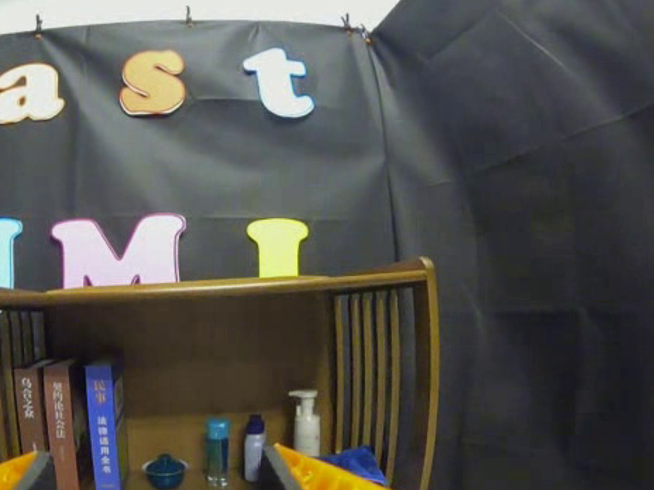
**Question:** Compute the depth of the spot at pixel (x=416, y=227) in camera coordinates. Roughly is fine.
**Answer:** The depth is 1.36 m.

**Question:** If I drew a straight line from the pump bottle at (x=306, y=424) to the blue bowl at (x=164, y=470), how long would it be? Roughly is fine.
**Answer:** About 0.25 m apart.

**Question:** Could you check which is nearer to the camera, the pump bottle at (x=306, y=424) or the blue bowl at (x=164, y=470)?
**Answer:** The blue bowl sits closer.

**Question:** Report the depth value at the spot at pixel (x=501, y=371). Roughly is fine.
**Answer:** I'd say 1.03 m.

**Question:** Depth ordering question: the spot at pixel (x=509, y=449) in front of the spot at pixel (x=388, y=123) relative to the camera?
**Answer:** yep

